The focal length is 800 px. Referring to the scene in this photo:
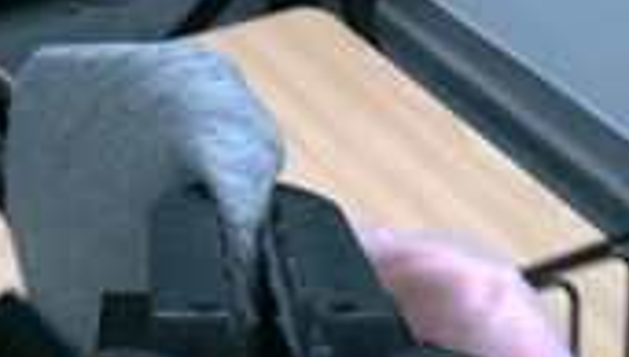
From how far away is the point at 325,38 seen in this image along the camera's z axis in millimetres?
722

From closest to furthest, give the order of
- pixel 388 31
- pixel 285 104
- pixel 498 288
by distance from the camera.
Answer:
1. pixel 498 288
2. pixel 285 104
3. pixel 388 31

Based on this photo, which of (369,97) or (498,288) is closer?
(498,288)

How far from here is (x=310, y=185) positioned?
22.78 inches

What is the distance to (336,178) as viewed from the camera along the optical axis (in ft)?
1.930

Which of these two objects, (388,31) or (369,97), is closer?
(369,97)

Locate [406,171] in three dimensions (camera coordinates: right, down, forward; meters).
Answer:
(0.065, -0.005, 0.611)

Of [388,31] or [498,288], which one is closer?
[498,288]

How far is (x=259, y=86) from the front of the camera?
652 millimetres

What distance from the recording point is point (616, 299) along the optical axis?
0.558 m

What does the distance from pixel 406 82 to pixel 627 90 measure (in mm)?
1035

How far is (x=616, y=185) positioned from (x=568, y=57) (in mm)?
267

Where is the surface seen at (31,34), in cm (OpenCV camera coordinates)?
(-59.7, -30.5, 162.2)

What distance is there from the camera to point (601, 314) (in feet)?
1.788

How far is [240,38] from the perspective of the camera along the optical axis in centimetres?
69.7

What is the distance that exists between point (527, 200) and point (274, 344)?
1.801 feet

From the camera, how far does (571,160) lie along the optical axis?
166.3cm

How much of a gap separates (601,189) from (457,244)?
141.8cm

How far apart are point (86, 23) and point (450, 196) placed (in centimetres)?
128.4

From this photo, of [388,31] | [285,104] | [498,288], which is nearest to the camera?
[498,288]

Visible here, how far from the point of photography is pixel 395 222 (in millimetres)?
569

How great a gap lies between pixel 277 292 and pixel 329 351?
1.3cm

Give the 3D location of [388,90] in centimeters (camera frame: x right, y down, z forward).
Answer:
(5.8, -7.3, 68.3)
